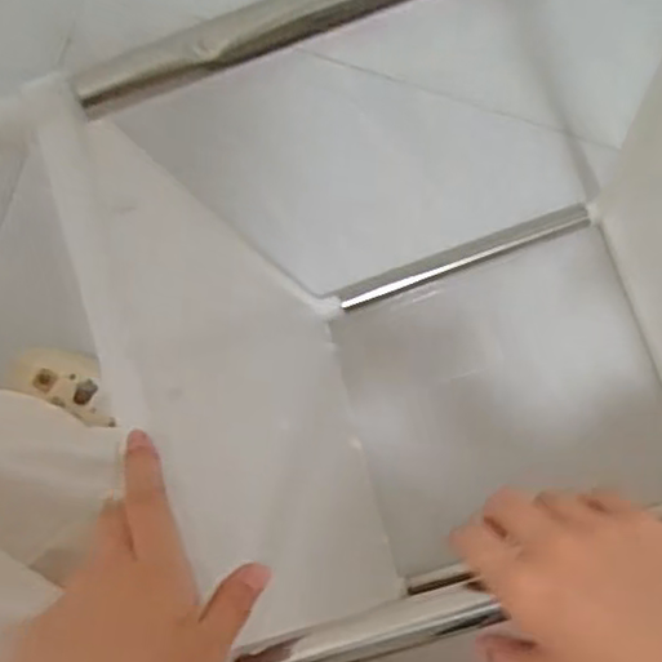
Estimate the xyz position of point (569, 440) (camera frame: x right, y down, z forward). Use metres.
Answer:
(0.230, 0.103, 0.800)

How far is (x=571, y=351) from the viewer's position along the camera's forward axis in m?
0.815

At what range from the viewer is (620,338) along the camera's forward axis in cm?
80.7

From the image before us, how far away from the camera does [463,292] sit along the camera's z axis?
83.9cm

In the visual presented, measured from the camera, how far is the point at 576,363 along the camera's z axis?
81.1cm

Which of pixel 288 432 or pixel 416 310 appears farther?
pixel 416 310

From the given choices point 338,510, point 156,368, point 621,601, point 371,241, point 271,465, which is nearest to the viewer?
point 621,601

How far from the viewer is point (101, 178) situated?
440mm

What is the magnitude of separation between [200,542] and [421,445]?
448 millimetres

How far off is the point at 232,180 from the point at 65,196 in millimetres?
451

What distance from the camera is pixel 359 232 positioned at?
2.999 ft

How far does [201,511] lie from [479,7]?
0.644 meters

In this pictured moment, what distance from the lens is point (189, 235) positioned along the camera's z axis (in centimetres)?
53.4

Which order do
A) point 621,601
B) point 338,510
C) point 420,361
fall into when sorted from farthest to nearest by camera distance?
1. point 420,361
2. point 338,510
3. point 621,601

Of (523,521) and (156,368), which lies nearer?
(523,521)

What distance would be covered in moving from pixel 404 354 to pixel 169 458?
1.513 ft

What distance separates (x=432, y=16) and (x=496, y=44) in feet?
0.215

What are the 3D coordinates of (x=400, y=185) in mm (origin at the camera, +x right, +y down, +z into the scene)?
(74, -143, 902)

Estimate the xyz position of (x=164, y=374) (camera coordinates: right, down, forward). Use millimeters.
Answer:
(-76, 22, 425)

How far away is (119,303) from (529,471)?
1.616ft

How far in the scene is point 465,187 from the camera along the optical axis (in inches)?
35.25

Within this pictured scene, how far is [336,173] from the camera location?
89.7 centimetres

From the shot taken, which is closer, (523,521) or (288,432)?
(523,521)
